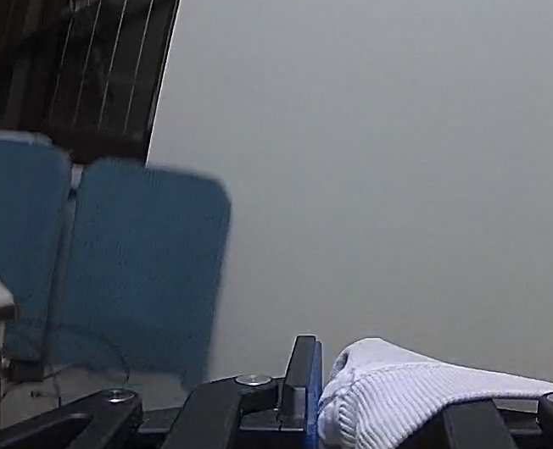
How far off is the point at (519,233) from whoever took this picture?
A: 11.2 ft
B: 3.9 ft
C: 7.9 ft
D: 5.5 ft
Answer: B
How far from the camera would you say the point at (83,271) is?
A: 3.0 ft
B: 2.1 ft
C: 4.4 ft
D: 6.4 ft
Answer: C
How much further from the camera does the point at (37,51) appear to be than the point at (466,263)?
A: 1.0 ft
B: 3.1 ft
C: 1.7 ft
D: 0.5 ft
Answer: A
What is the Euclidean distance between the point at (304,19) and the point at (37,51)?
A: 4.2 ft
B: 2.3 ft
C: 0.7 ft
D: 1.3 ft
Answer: B
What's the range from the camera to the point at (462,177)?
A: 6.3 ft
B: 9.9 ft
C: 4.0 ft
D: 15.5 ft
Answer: C
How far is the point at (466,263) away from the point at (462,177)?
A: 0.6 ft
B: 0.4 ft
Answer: A
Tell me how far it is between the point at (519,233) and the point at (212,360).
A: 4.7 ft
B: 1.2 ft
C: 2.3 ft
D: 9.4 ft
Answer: C
